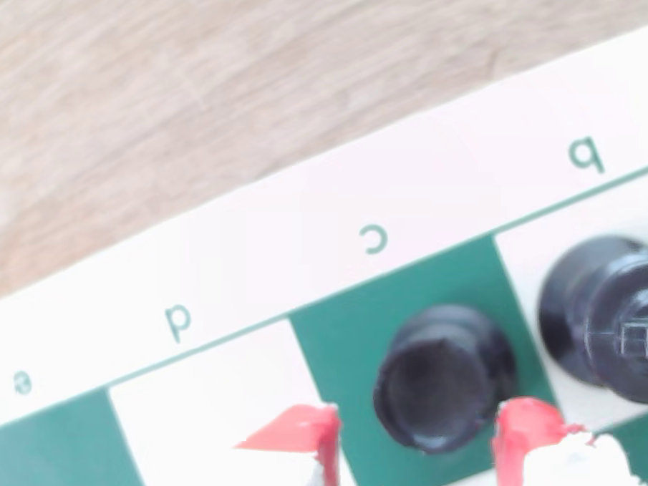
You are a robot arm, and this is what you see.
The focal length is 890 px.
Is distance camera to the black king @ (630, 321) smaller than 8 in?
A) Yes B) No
A) Yes
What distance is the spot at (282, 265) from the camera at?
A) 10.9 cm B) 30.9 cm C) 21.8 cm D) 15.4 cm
D) 15.4 cm
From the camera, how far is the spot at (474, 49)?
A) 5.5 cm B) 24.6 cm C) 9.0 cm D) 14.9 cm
D) 14.9 cm
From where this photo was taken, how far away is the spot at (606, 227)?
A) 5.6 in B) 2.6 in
A) 5.6 in
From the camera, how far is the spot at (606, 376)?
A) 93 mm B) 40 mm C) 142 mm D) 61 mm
A) 93 mm
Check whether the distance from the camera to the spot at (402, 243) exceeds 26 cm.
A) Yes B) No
B) No
